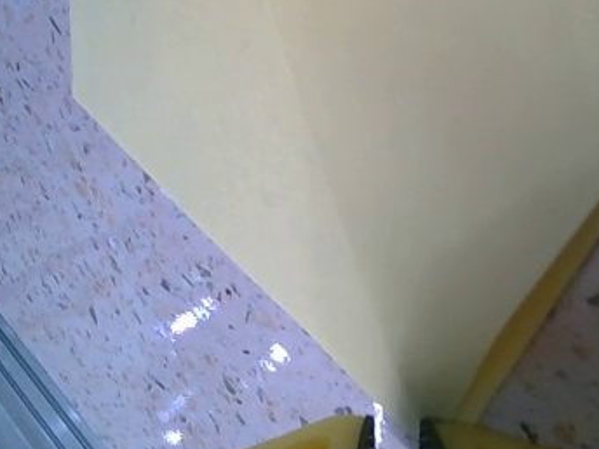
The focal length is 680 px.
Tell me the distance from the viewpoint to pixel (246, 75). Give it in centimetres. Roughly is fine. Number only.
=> 9
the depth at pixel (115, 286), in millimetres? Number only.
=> 160
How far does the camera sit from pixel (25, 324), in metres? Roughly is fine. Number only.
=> 0.24
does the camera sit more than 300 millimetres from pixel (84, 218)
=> No.
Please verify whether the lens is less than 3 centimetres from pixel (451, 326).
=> No.
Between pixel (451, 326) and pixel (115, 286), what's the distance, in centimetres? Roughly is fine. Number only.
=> 10
